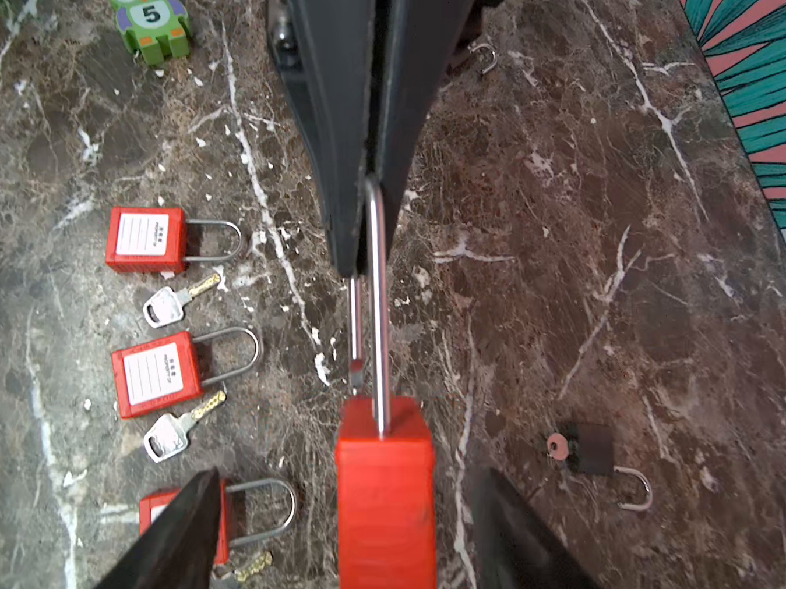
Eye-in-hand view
Question: The arm must reach the key at column 177, row 300, starting from the red padlock at column 385, row 487; which direction across the image is that, right or left?
Answer: left

Question: Using screen coordinates where y increases downward, is the dy needed to move a cursor from the red padlock at column 385, row 487 to the key at column 177, row 300 negative or positive?
Answer: negative

Question: To touch the red padlock at column 385, row 487, would the camera have to travel farther than the key at column 177, row 300 is from it?
Answer: no

Question: Looking at this photo, which side of the red padlock at column 385, row 487 holds the key at column 177, row 300, left or right?
Answer: left

